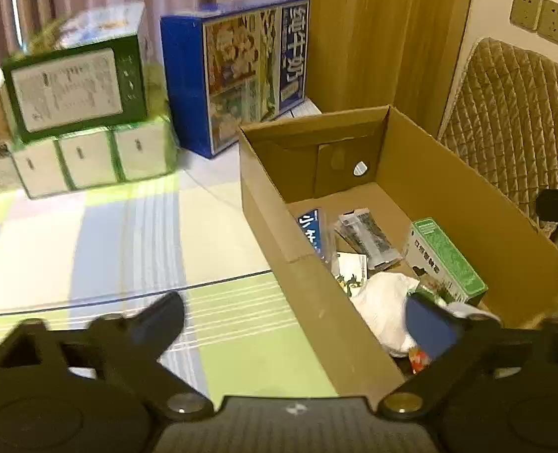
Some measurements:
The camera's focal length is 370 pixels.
How far into the scene is the surface at (525, 337), counting from the camera? (Unit: mm)

77 millimetres

Of the surface at (107, 145) and the surface at (425, 92), is the latter farther from the camera? Write 1 for yes and 0 for no.

1

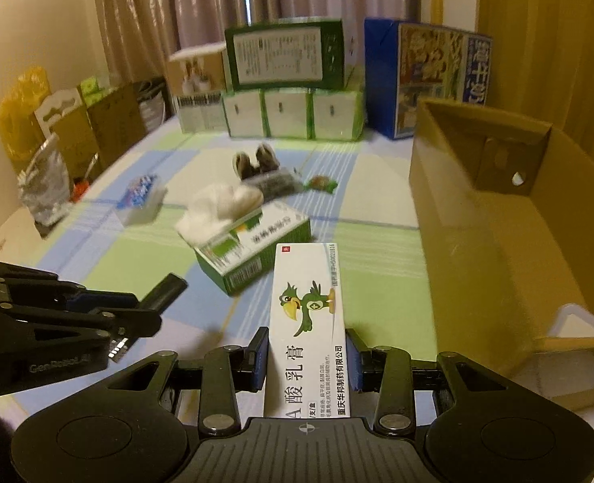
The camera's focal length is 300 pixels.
How far into the scene is the surface at (387, 123), counting from the camera? (Unit: mm)

503 millimetres

Of the surface at (419, 340) and the surface at (484, 232), is the latter farther from the camera? Write 1 for yes and 0 for no.

0

